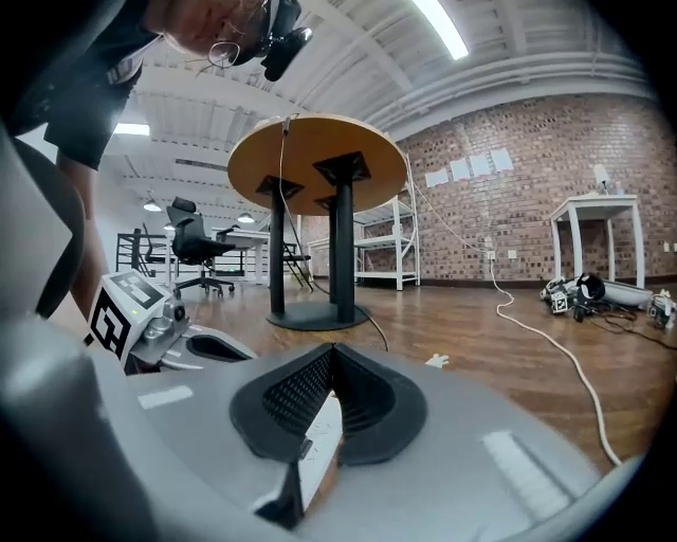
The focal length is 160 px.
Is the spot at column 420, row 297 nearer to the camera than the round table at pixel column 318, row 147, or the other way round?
round table at pixel column 318, row 147
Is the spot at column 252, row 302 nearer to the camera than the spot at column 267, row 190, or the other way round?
spot at column 267, row 190
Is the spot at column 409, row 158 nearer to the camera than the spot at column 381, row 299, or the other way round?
spot at column 381, row 299
